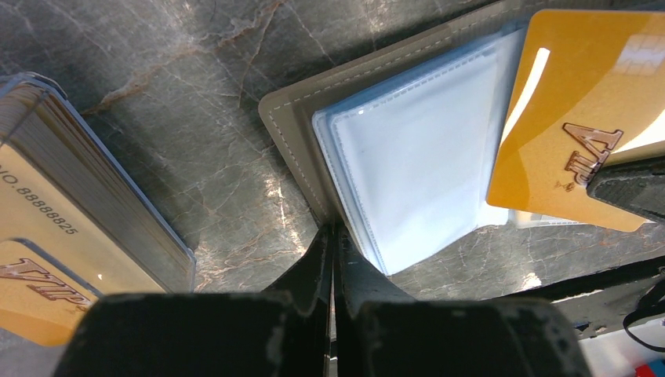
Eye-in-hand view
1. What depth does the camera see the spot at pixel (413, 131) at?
around 10.4 cm
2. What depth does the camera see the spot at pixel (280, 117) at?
around 10.1 cm
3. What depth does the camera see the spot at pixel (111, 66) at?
around 8.9 cm
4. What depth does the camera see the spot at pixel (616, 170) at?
around 11.0 cm
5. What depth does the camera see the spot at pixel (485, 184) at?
around 13.7 cm
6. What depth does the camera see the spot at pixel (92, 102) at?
around 9.4 cm
